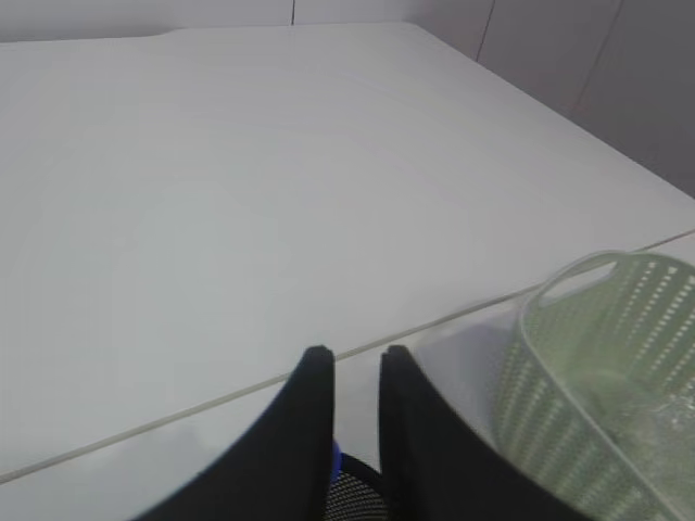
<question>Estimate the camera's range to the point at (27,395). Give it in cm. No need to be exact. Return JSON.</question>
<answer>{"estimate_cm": 30}</answer>
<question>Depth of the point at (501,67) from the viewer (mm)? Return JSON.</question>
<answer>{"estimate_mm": 1068}</answer>
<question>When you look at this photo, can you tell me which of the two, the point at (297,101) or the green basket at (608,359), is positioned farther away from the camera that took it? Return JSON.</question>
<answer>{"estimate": "point at (297,101)"}</answer>
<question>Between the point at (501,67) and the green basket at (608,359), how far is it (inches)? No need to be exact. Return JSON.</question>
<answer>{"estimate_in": 33}</answer>
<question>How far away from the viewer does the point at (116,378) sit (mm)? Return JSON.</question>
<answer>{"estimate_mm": 314}</answer>
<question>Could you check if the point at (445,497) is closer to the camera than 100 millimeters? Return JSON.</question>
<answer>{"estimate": true}</answer>
